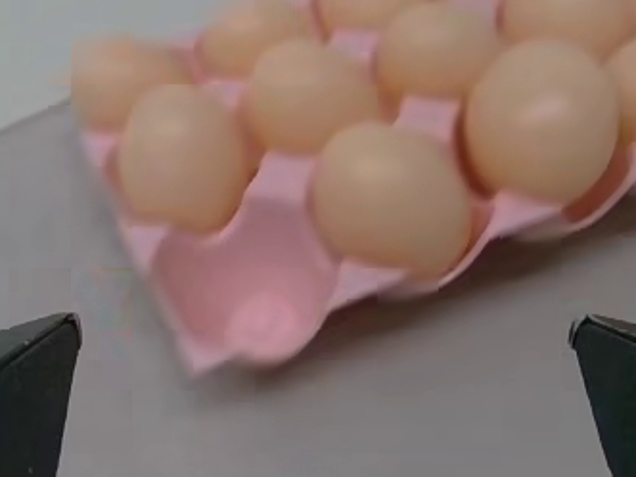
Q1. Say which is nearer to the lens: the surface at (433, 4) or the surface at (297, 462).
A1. the surface at (297, 462)

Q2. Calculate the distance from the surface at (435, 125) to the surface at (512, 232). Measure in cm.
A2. 3.7 centimeters

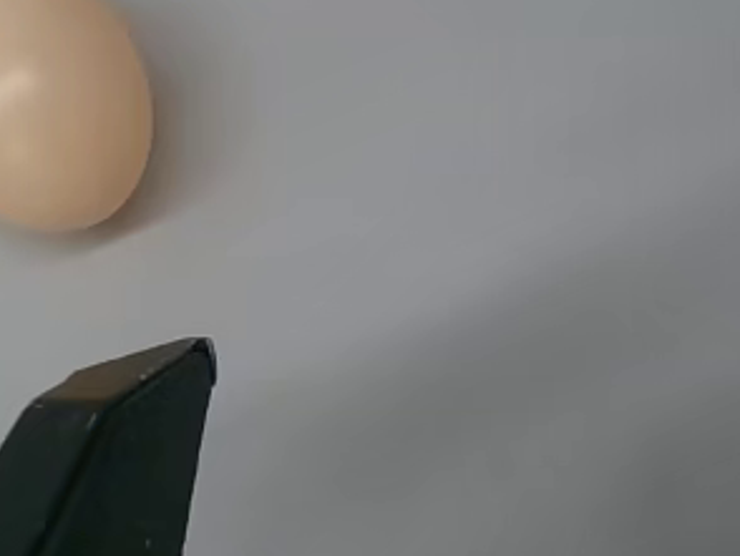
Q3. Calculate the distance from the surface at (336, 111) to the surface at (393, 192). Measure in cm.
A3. 1.9 centimeters

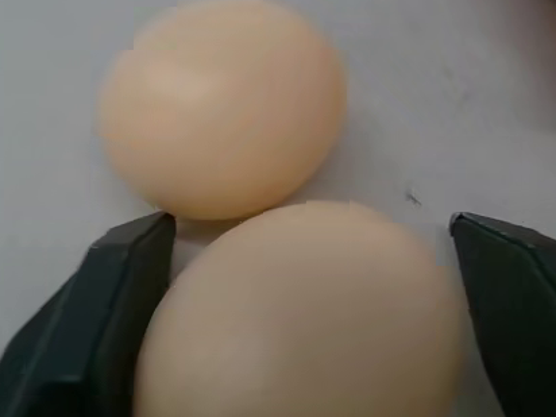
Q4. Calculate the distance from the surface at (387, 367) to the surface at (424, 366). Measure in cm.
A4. 0.6 centimeters

